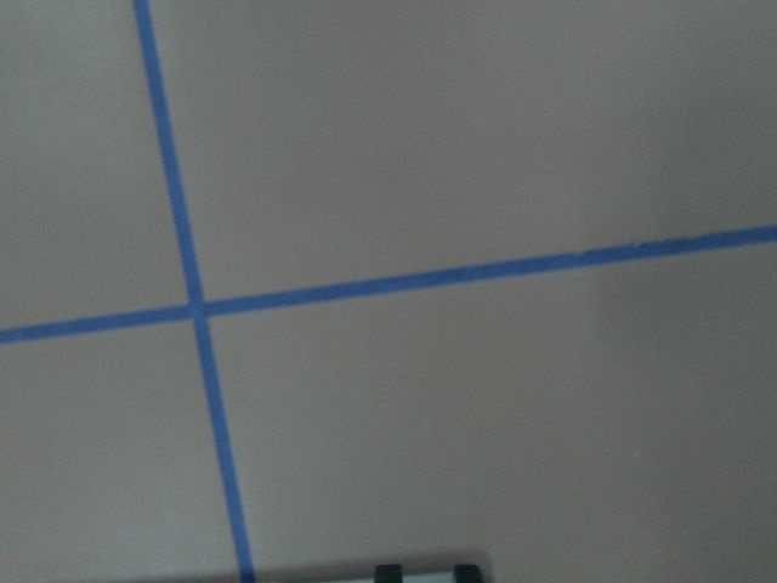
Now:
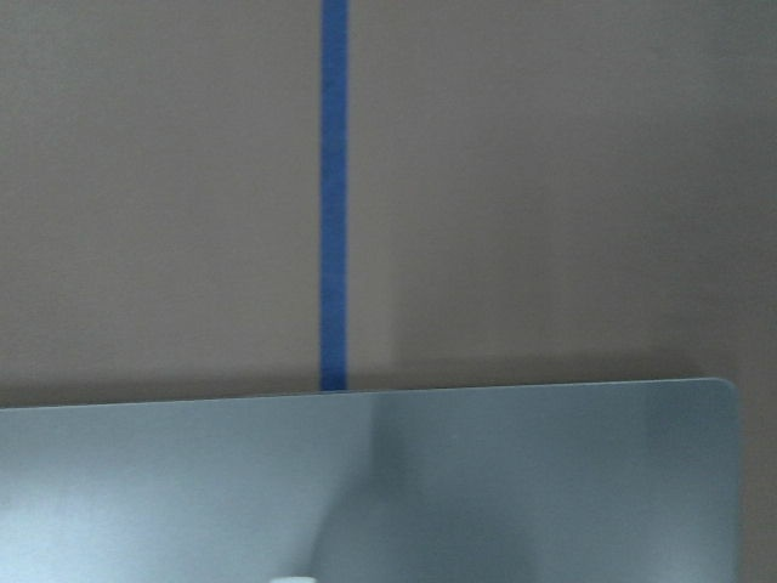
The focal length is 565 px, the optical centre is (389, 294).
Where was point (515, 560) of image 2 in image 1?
out of view
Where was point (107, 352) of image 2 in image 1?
[140, 545]
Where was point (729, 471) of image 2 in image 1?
out of view
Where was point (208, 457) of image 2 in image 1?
out of view
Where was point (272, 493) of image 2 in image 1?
out of view
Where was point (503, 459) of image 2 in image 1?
out of view
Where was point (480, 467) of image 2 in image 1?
out of view
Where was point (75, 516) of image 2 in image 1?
out of view
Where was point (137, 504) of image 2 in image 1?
out of view
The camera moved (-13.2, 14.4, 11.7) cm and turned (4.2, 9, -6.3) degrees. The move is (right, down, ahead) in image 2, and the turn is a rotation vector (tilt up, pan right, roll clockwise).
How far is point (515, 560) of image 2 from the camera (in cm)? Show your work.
Match in image 1: out of view, so can't triangulate
Depth ≈ 20.2 cm
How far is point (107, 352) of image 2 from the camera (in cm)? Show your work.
Match in image 1: (140, 545)
Lens distortion: small
With the camera's turn undone = (140, 545) rotated by (-4.2, -9, 6.3) degrees = (-20, 585)
Shift in y = 585 - 352 = 233 px
Pixels from centre = 585 - 294 = 291 px
Depth = (focal length × move down - pixels from centre × move ahead) / shift = (565 × 14.4 - 291 × 11.7) / 233 = (8136 - 3404.7) / 233 = 4731.3 / 233 = 20.3 cm
